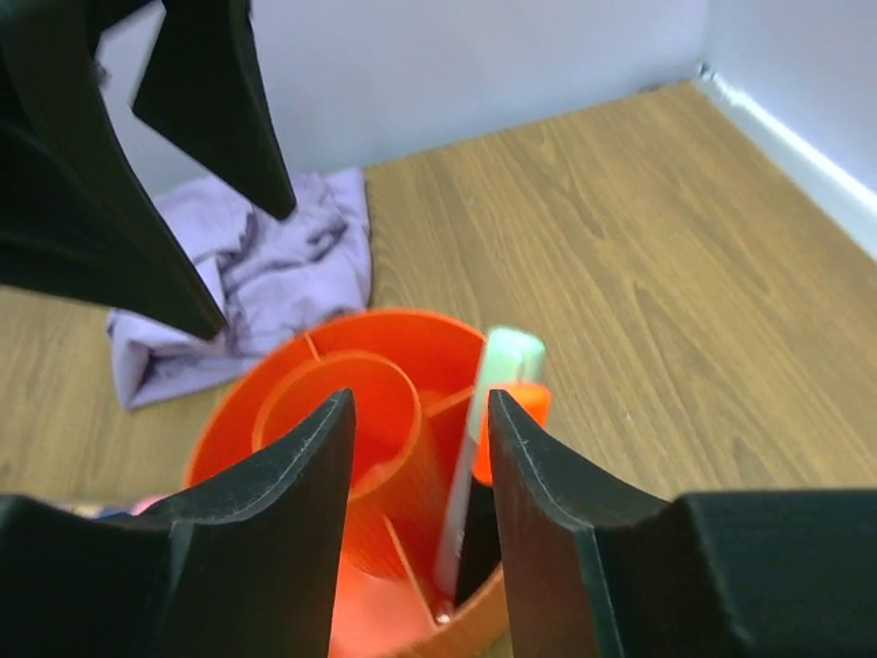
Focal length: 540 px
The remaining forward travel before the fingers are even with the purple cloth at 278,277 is 20.2 centimeters.
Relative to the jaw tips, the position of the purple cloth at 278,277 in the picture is higher.
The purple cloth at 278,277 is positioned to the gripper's left.
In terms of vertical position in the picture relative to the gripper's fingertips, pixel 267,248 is further up.
